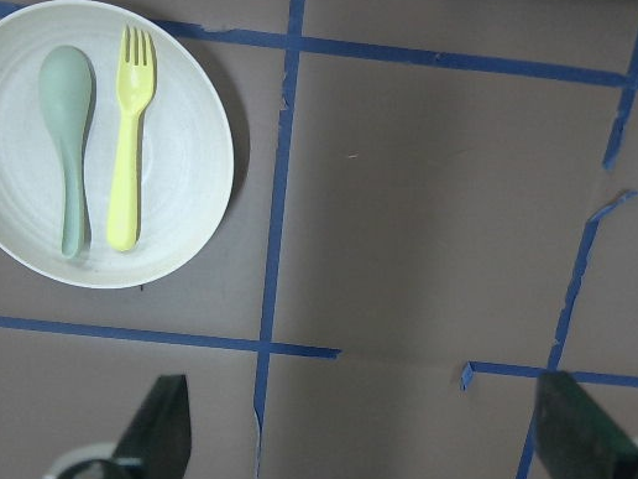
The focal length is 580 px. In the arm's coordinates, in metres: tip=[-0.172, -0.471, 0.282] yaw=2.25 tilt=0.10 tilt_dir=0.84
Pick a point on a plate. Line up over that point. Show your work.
Plate: at (178, 138)
Where the gripper would land: (336, 183)
Offset right in the picture: about -0.114 m
Offset up in the picture: about 0.035 m
Picture right, in the arm's axes = (cos(yaw), sin(yaw)) = (cos(2.25), sin(2.25)) = (-0.628, 0.778)
Picture up, in the arm's axes = (-sin(yaw), cos(yaw)) = (-0.778, -0.628)
Move = offset right * picture right + offset up * picture up = -0.114 * (-0.628, 0.778) + 0.035 * (-0.778, -0.628) = (0.044, -0.111) m
Target = tip + move = (-0.172, -0.471) + (0.044, -0.111) = (-0.128, -0.582) m
Length of the move = sqrt(0.044^2 + (-0.111)^2) = 0.119 m
Lined up already (within 0.02 m)? 0.119 >= 0.02, so no
